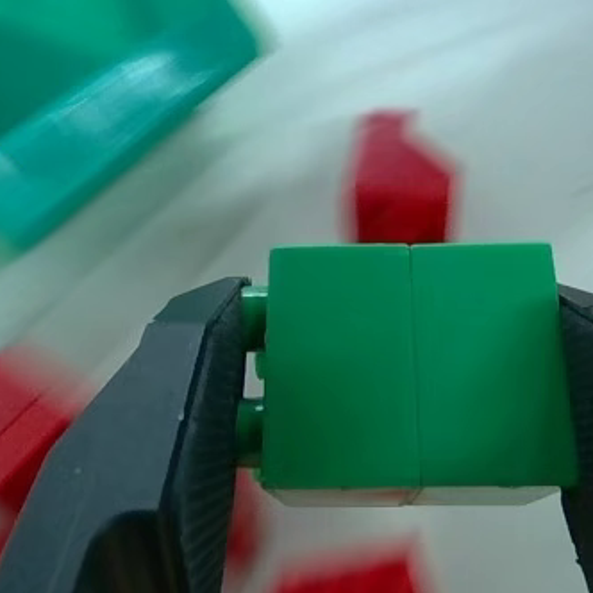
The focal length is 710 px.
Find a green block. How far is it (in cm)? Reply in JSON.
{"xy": [413, 365], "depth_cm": 9.0}
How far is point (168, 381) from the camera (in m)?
0.071
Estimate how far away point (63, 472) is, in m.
0.062
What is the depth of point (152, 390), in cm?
6.9
